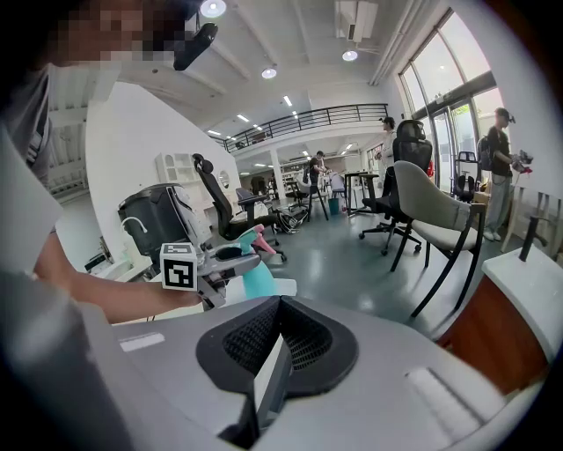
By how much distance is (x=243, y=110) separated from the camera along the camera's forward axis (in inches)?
202.93

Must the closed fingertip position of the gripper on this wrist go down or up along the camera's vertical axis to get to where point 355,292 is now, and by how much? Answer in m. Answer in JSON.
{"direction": "down", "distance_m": 0.369}

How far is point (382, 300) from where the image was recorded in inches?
25.62

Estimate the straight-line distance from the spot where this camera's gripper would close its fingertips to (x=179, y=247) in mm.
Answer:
214

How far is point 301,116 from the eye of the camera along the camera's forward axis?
4649 mm

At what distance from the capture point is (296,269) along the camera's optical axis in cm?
116.0

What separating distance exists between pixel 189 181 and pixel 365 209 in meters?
3.571

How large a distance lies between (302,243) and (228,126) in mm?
8109

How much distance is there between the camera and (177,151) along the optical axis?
2070mm

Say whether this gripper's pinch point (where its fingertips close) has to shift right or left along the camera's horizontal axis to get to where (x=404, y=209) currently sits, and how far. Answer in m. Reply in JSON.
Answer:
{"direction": "right", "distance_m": 0.642}

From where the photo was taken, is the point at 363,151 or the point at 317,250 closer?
the point at 317,250

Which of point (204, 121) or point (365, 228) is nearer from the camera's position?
point (365, 228)

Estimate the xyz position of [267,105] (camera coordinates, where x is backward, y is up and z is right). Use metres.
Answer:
(-5.164, 6.119, -0.721)

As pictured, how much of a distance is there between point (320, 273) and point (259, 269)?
2.870 feet

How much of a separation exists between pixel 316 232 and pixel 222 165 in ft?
11.750

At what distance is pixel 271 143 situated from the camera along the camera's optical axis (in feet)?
16.287

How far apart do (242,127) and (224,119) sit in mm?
1375

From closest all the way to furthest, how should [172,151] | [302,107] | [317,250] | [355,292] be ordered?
1. [355,292]
2. [317,250]
3. [172,151]
4. [302,107]

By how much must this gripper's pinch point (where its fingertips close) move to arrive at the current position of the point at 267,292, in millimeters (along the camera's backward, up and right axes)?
(-186, -93, -27)

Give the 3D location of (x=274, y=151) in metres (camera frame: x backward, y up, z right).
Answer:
(-5.152, 3.253, -0.319)

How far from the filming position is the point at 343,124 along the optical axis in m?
3.971

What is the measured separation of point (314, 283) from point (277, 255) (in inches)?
22.94

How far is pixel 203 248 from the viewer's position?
26.1 centimetres

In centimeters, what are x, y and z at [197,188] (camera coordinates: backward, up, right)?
(-267.7, 93.9, -194.3)

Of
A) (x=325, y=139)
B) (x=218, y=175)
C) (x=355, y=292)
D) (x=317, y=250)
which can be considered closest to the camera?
(x=355, y=292)

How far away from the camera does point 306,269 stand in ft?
3.675

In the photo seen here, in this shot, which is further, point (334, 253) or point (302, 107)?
point (302, 107)
